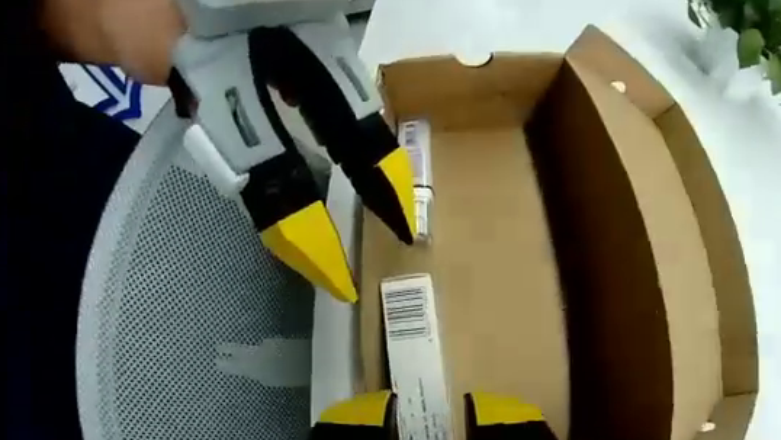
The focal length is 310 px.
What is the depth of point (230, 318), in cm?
19.9
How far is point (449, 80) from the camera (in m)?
0.219
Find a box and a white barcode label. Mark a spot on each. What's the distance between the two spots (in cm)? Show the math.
Box: at (542, 250), depth ≈ 22.8 cm
White barcode label: at (415, 373), depth ≈ 15.0 cm
Gap across the image ≈ 11.7 cm
Depth gap = 22.8 − 15.0 = 7.8 cm
Straight-line distance = √(gap across the image² + depth gap²) = √(11.7² + 7.8²) = 14.1 cm
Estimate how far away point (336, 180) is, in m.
0.274
